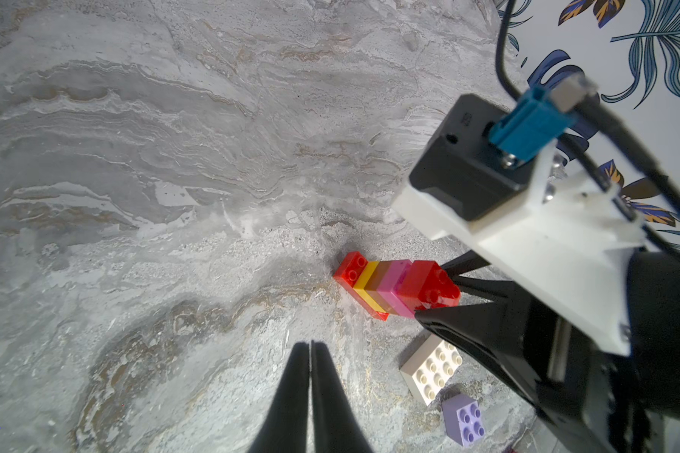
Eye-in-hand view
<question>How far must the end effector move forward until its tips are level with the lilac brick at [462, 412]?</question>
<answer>Close to 84 mm.</answer>
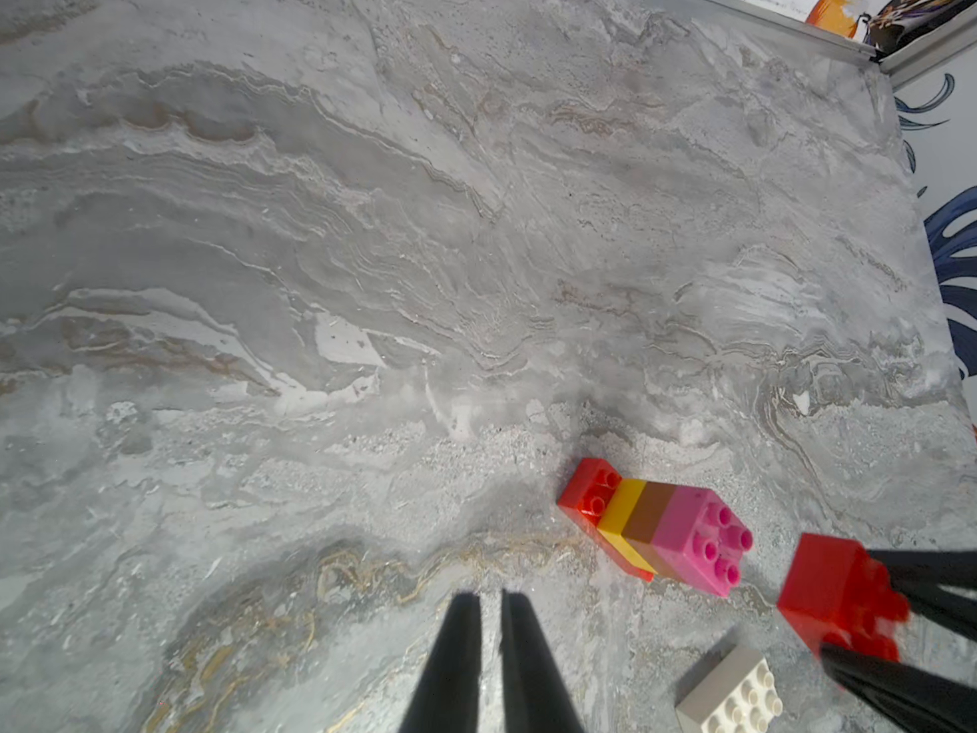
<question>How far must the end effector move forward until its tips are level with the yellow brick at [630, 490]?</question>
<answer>Close to 121 mm.</answer>
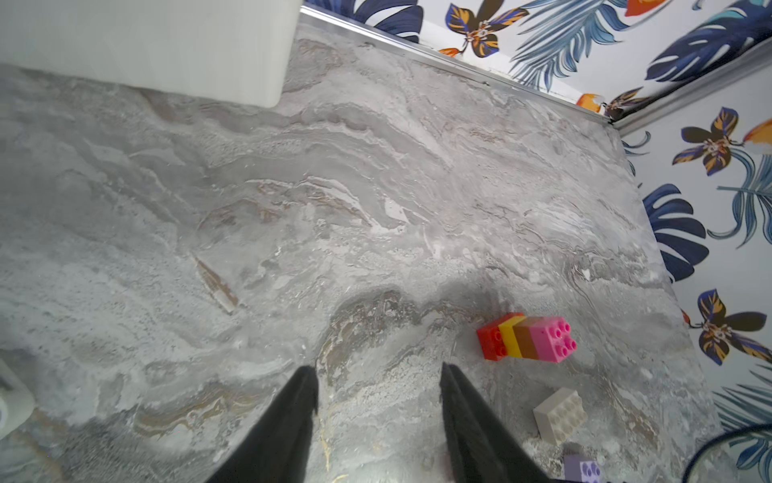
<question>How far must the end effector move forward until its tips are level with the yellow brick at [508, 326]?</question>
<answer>Close to 157 mm.</answer>
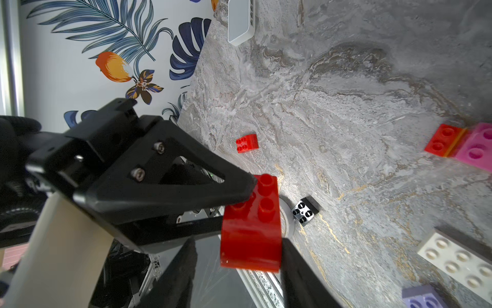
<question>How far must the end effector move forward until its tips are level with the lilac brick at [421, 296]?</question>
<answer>Close to 47 mm.</answer>
